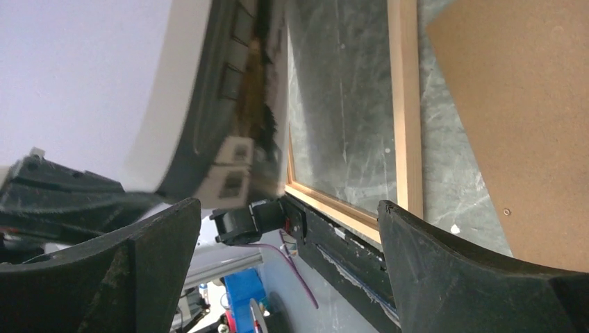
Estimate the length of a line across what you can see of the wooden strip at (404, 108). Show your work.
Physical size ≈ 2.4 cm
Edge pixels: (393, 109), (420, 108)
Size in the image = √((420 − 393)² + (109 − 108)²) = 27 px
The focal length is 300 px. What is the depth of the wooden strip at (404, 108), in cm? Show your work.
Depth = focal length × physical size / size in the image = 300 × 2.4 / 27 = 26.7 cm
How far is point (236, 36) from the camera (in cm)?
27.9
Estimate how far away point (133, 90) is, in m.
0.751
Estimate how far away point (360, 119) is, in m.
0.368
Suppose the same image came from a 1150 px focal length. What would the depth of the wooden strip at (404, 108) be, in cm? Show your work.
Depth = focal length × physical size / size in the image = 1150 × 2.4 / 27 = 102.2 cm
